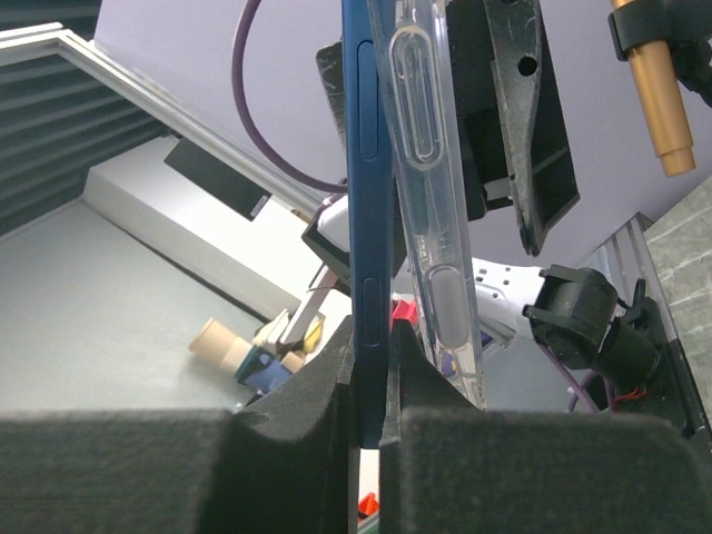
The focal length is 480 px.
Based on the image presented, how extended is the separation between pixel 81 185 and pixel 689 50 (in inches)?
142.92

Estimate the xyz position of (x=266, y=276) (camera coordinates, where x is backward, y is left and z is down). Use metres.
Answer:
(-3.267, 0.584, 0.063)

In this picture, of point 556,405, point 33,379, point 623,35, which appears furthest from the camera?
point 33,379

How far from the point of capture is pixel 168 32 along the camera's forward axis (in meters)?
0.766

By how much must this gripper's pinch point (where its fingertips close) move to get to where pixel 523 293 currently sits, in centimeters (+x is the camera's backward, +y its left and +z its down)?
(-33.8, -16.6, 0.9)

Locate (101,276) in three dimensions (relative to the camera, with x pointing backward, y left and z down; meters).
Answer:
(-3.124, 1.565, 0.059)

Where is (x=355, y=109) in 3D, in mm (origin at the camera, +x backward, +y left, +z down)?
(-82, 0, -27)

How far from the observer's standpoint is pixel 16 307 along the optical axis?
110.44 inches

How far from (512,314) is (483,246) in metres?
0.321

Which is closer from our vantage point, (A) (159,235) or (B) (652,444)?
(B) (652,444)

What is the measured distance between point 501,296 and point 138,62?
69.7cm

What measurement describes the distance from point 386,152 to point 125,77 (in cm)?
86.2

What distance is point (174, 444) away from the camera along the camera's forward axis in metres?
0.033

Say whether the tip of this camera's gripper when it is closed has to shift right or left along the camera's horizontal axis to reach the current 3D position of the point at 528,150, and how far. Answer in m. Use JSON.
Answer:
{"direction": "right", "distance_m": 0.056}

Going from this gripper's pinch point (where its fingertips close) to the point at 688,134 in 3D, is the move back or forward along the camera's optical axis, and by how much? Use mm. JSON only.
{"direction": "forward", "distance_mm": 247}

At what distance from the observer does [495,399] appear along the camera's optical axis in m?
0.769

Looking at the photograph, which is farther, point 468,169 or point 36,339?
point 36,339

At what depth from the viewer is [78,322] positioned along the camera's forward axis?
2.884 meters

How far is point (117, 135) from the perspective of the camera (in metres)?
3.375

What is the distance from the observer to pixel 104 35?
2.634 feet

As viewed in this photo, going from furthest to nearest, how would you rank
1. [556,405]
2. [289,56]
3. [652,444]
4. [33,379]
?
[33,379], [289,56], [556,405], [652,444]

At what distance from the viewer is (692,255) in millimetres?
536

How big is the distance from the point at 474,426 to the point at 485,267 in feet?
1.670

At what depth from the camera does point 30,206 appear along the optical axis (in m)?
3.062

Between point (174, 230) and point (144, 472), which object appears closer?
point (144, 472)

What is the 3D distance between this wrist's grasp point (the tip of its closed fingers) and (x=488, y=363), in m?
0.786

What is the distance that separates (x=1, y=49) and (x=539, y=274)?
0.816 meters
